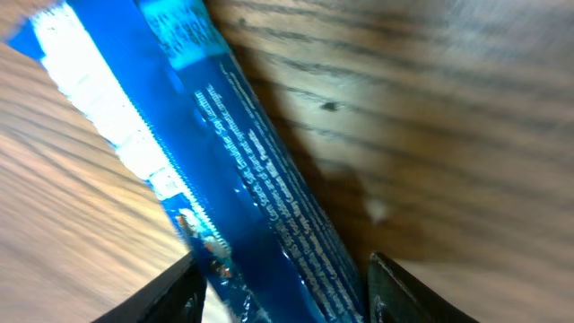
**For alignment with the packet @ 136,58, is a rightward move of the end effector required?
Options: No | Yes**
No

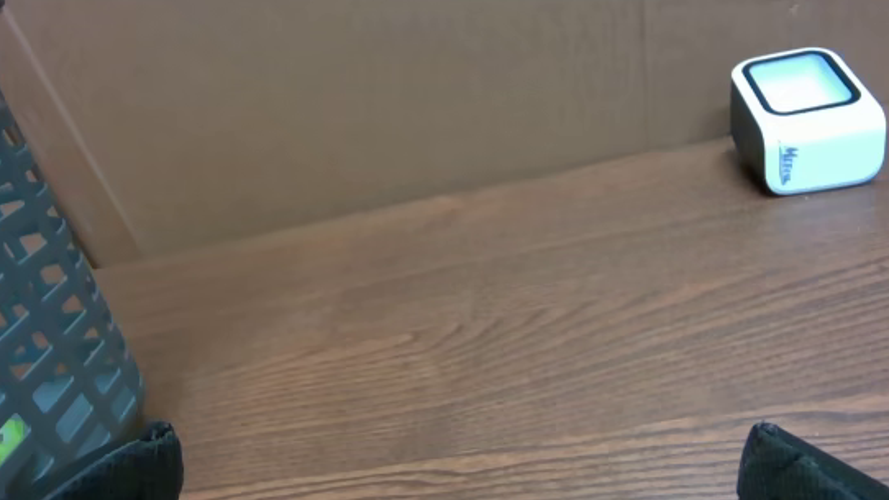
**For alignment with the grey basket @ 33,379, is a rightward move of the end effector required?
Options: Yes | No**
No

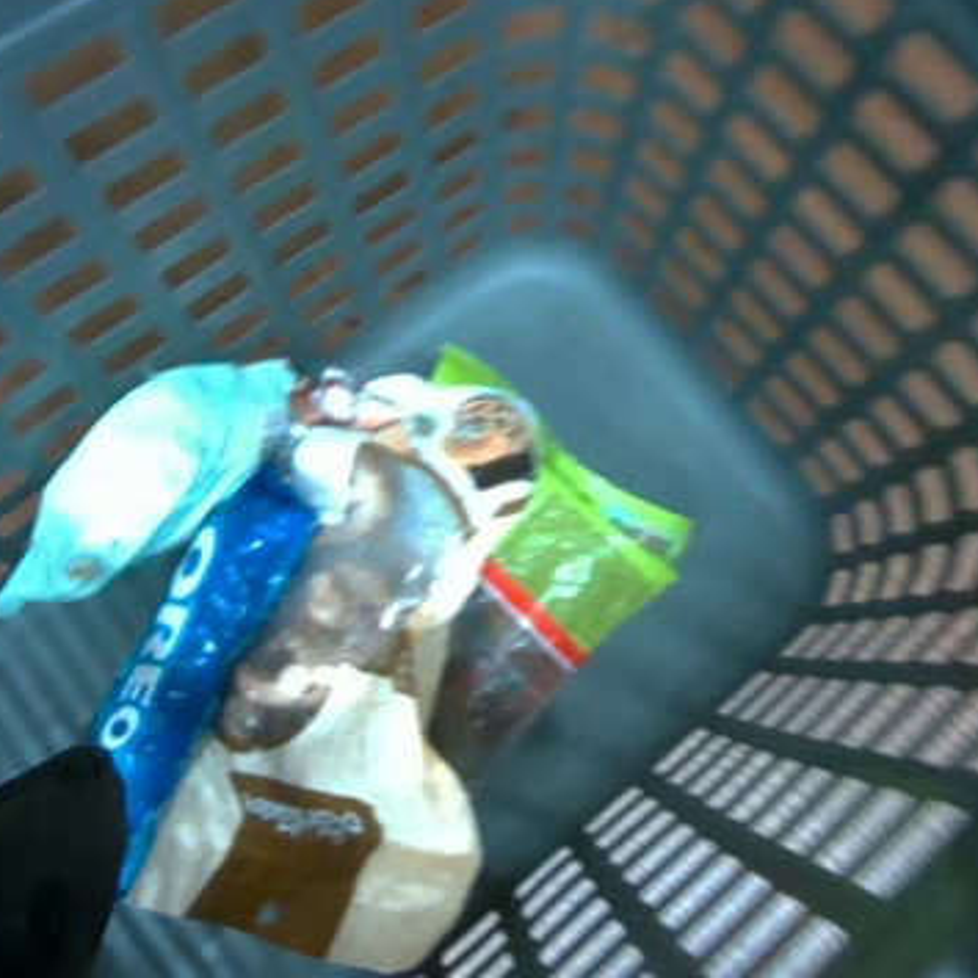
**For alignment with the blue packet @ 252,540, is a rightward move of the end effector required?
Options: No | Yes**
No

